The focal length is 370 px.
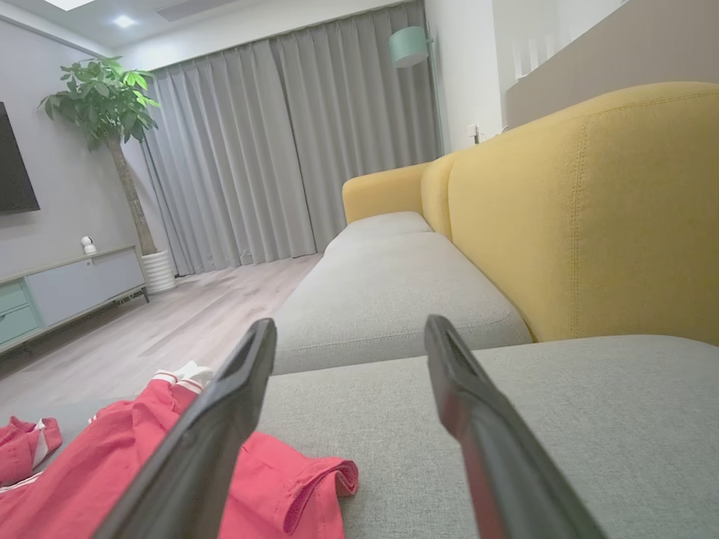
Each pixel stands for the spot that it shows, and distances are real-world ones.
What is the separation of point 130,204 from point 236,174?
106.6cm

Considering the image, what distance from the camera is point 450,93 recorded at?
9.453 feet

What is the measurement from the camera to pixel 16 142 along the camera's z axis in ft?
7.872

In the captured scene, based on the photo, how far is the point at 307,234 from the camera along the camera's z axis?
397.9cm

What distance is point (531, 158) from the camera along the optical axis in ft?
2.239

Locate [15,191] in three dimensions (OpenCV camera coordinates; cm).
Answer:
(-227.8, -52.5, 233.9)

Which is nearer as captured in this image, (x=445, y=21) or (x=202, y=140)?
(x=445, y=21)

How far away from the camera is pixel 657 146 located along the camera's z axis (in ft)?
1.691

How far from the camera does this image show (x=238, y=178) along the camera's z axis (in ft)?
12.814

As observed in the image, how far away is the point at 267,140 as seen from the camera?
381.1 centimetres

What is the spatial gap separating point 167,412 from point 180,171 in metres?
4.127

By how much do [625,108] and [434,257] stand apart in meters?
0.640

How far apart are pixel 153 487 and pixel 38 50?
4081 mm

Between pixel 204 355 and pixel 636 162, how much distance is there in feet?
5.488

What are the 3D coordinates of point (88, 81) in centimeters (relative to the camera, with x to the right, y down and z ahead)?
(-214.1, -148.4, 288.4)

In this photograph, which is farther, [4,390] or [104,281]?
[104,281]

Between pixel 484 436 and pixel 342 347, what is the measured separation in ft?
2.066

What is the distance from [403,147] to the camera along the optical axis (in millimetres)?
3754

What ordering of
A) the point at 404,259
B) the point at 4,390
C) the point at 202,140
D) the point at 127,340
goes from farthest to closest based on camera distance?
the point at 202,140 > the point at 127,340 > the point at 4,390 > the point at 404,259

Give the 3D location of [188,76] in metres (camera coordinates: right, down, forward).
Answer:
(-1.715, -1.930, 3.754)

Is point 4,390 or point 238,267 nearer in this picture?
point 4,390

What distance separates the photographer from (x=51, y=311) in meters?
2.131

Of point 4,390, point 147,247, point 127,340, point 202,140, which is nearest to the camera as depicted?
point 4,390
